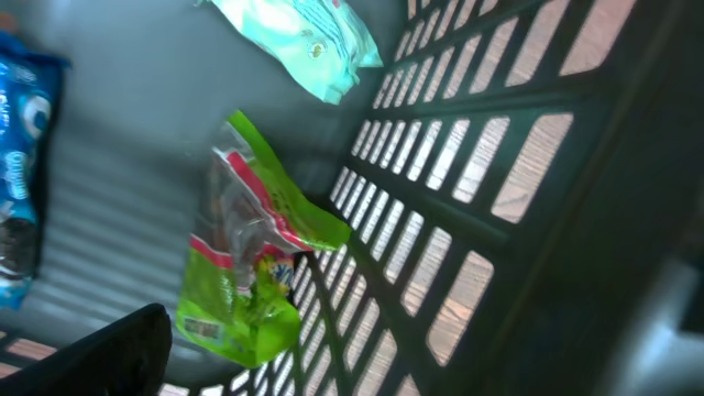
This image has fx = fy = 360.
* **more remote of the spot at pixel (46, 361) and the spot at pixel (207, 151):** the spot at pixel (207, 151)
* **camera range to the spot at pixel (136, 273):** 0.279 meters
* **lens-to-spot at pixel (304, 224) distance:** 0.200 meters
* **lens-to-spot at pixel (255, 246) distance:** 0.222 meters
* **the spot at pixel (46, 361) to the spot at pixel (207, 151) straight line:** 0.224 meters
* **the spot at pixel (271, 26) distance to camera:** 0.228 meters
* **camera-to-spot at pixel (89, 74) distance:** 0.251 meters
